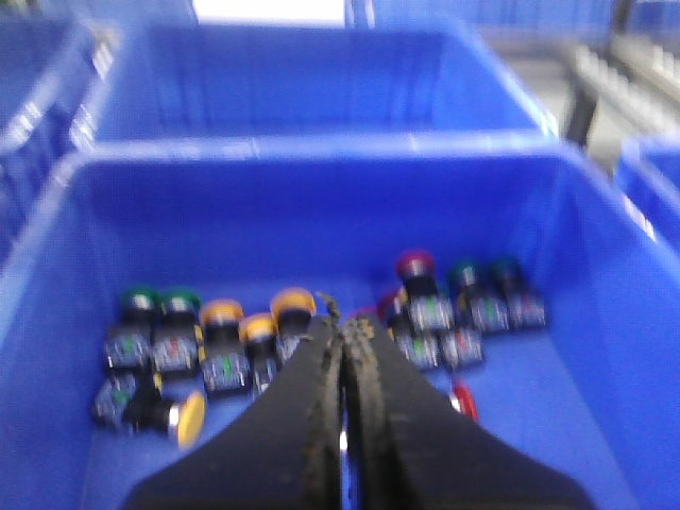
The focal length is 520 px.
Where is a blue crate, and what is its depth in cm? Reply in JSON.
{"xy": [206, 80], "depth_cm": 69.6}
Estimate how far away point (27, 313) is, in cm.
30.3
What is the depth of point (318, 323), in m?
0.125
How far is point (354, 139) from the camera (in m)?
0.761
